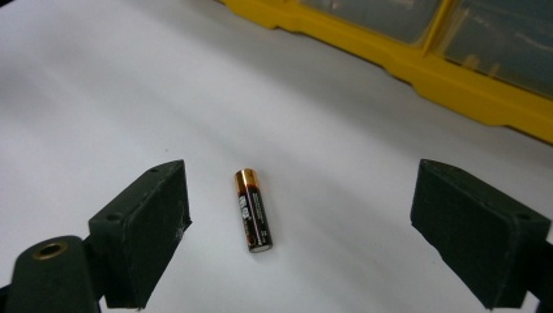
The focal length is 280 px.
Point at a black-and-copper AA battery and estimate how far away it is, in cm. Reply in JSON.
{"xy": [253, 210], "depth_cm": 16.3}
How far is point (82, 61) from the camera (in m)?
0.27
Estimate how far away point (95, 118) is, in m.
0.23
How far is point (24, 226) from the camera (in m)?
0.19
